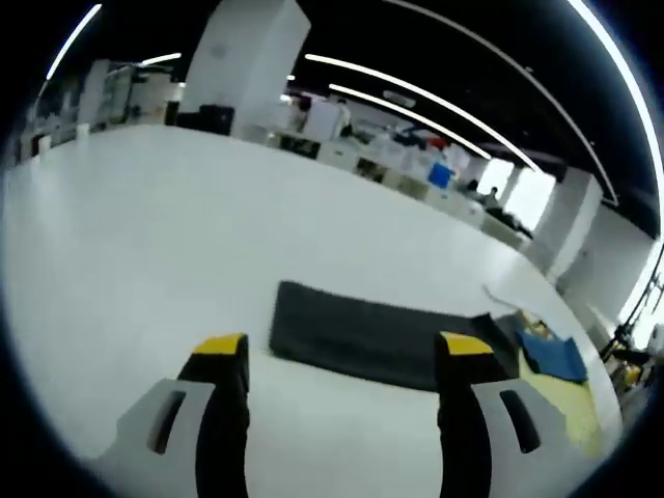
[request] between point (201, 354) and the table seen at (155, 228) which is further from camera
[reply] The table seen at (155, 228) sits farther back.
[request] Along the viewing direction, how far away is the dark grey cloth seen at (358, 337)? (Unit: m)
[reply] 0.188 meters.
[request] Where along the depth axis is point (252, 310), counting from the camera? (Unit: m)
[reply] Looks like 0.175 meters.
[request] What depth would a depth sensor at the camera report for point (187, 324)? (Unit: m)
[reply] Approximately 0.134 meters.
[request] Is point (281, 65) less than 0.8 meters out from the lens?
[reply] No
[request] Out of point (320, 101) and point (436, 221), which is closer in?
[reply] It's point (436, 221).
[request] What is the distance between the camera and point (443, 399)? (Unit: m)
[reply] Looks like 0.070 meters.
